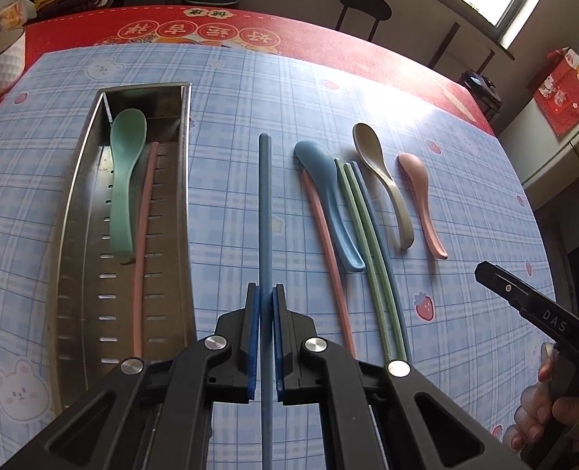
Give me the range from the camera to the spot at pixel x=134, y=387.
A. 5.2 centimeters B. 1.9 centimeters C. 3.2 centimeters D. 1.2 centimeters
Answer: A
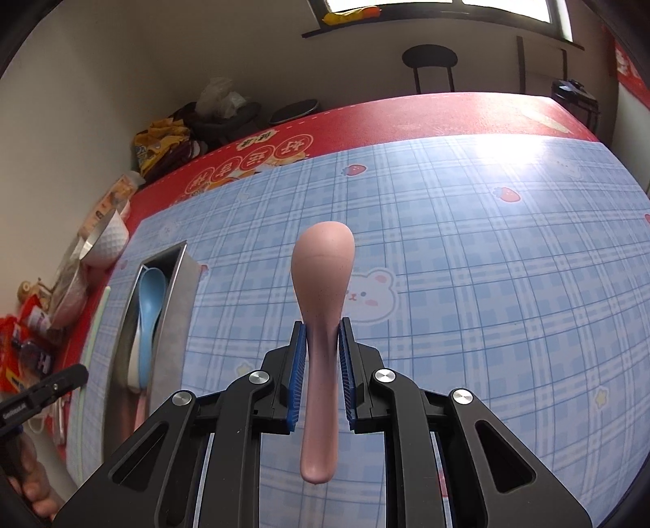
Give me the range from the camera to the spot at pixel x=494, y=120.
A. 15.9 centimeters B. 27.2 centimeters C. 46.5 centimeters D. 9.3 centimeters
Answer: B
